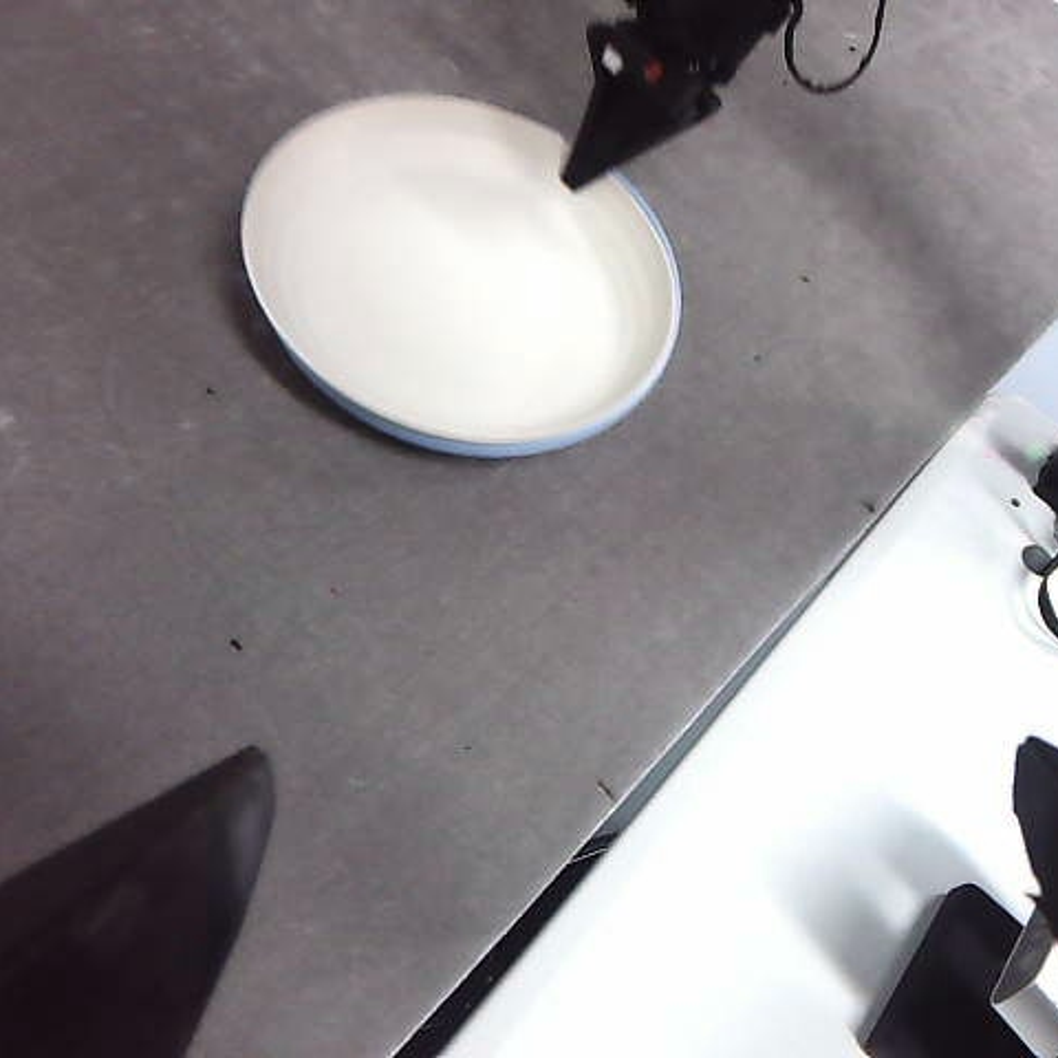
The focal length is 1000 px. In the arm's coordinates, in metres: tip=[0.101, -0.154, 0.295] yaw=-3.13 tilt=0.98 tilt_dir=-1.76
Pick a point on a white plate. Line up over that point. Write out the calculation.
White plate: at (446, 265)
Spot straight below the gripper: (429, 1053)
Offset right in the picture ~ -0.034 m
Offset up in the picture ~ 0.356 m
Picture right, in the arm's axes = (cos(yaw), sin(yaw)) = (cos(-3.13), sin(-3.13)) = (-1.000, -0.012)
Picture up, in the arm's axes = (-sin(yaw), cos(yaw)) = (0.012, -1.000)
Move = offset right * picture right + offset up * picture up = -0.034 * (-1.000, -0.012) + 0.356 * (0.012, -1.000) = (0.038, -0.356) m
Goal = tip + move = (0.101, -0.154) + (0.038, -0.356) = (0.139, -0.510) m
Length of the move = sqrt(0.038**2 + (-0.356)**2) = 0.358 m
Lined up before moving (within 0.02 m)? 0.358 >= 0.02, so no
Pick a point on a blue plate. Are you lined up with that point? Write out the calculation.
Blue plate: at (455, 439)
Spot straight below the gripper: (429, 1053)
Offset right in the picture ~ -0.018 m (measured in the arm's xy plane; from this camera angle, the point appears right of the landing spot)
Offset up in the picture ~ 0.244 m
Picture right, in the arm's axes = (cos(yaw), sin(yaw)) = (cos(-3.13), sin(-3.13)) = (-1.000, -0.012)
Picture up, in the arm's axes = (-sin(yaw), cos(yaw)) = (0.012, -1.000)
Move = offset right * picture right + offset up * picture up = -0.018 * (-1.000, -0.012) + 0.244 * (0.012, -1.000) = (0.021, -0.244) m
Goal = tip + move = (0.101, -0.154) + (0.021, -0.244) = (0.122, -0.398) m
Length of the move = sqrt(0.021**2 + (-0.244)**2) = 0.245 m
Lined up (within 0.02 m)? 0.245 >= 0.02, so no
